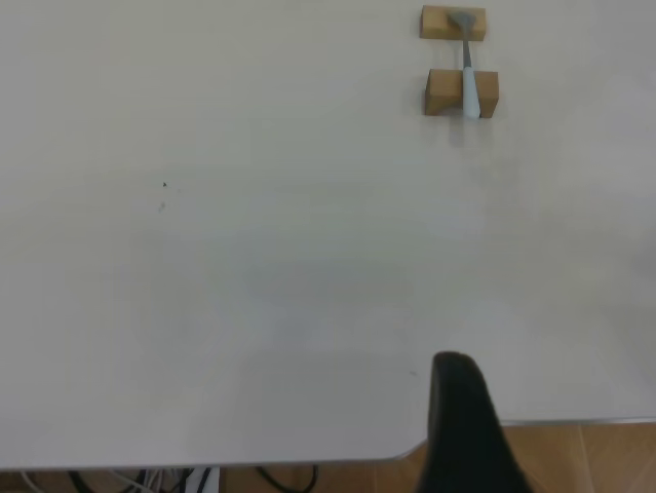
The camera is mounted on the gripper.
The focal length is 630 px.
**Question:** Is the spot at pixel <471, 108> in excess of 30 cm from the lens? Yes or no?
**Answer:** yes

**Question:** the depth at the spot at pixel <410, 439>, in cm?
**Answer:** 46.2

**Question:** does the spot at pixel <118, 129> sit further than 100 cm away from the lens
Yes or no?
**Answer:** no

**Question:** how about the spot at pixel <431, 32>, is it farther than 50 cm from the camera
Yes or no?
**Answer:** yes

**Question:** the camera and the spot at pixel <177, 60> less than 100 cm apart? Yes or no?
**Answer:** yes

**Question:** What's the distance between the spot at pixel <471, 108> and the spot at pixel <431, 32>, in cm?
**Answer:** 12.0

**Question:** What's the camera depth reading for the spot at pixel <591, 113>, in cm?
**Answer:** 58.8

